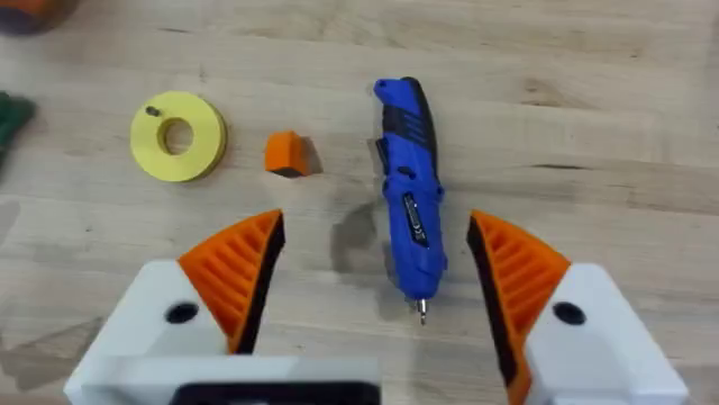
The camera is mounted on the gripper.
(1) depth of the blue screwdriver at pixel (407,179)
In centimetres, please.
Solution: About 37.2 centimetres.
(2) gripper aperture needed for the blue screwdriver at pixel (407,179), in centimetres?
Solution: Close to 5.1 centimetres.
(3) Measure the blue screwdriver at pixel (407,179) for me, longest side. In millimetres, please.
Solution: It's 205 millimetres long.
